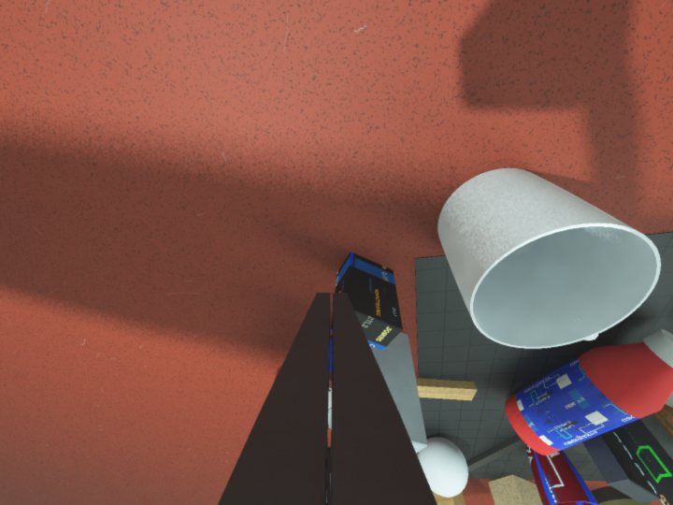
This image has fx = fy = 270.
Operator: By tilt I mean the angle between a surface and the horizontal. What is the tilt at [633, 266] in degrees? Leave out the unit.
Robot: 90
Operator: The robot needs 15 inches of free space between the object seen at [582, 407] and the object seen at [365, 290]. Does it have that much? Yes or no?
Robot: no
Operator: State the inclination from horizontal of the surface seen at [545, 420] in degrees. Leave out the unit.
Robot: 58
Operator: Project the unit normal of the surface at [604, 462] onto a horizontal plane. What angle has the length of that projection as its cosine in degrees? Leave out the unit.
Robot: 0
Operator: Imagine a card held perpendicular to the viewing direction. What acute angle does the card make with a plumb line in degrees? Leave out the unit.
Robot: 56
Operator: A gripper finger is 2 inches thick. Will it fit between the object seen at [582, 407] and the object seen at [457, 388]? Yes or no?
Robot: no
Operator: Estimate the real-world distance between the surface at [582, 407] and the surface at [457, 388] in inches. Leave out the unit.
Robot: 4
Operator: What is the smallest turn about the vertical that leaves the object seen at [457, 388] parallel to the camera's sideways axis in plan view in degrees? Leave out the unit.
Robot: 0
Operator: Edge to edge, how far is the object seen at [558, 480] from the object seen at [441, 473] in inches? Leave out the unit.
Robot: 3
